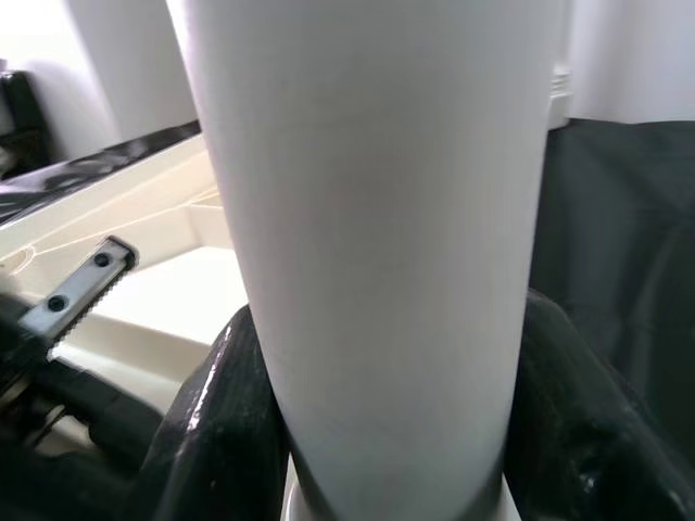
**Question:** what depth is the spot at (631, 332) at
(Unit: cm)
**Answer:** About 31.0 cm from the camera.

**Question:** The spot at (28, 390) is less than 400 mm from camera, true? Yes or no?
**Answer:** Yes

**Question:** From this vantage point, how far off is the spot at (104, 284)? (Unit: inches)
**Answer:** Depth: 6.3 in.

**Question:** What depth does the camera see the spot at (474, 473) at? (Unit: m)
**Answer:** 0.061 m, roughly.

